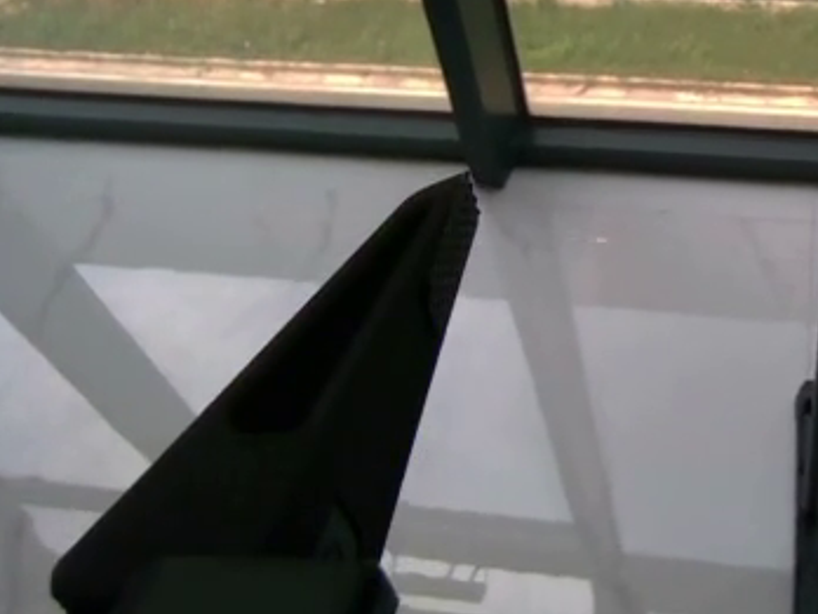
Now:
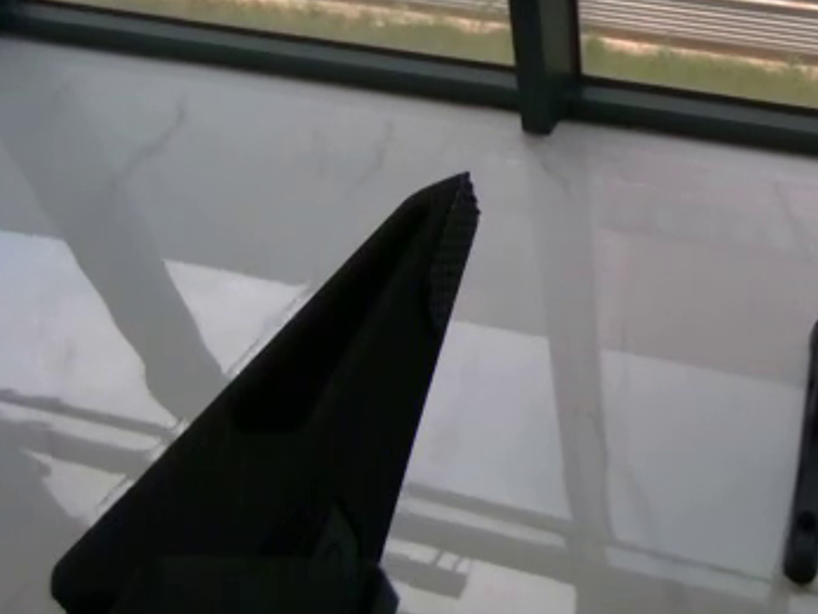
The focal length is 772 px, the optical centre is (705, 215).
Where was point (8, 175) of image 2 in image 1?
out of view
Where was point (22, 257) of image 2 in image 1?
out of view
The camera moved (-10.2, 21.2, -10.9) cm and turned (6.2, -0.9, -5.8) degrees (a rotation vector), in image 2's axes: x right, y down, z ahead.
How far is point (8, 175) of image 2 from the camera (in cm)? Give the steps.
Match in image 1: out of view, so can't triangulate
Depth by eye ≈ 114.5 cm
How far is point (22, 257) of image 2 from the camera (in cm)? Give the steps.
Match in image 1: out of view, so can't triangulate
Depth by eye ≈ 101.4 cm
